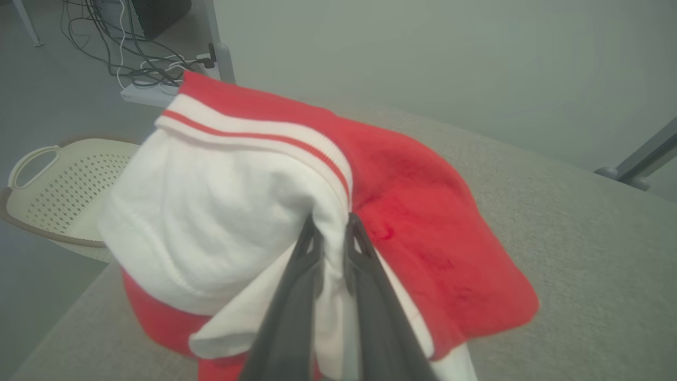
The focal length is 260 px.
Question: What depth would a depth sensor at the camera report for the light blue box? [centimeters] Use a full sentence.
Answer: I can't spot any light blue box.

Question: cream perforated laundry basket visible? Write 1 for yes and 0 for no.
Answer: 1

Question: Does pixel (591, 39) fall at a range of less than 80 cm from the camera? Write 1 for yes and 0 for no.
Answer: 1

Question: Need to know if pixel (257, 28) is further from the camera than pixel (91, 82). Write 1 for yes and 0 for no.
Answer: 0

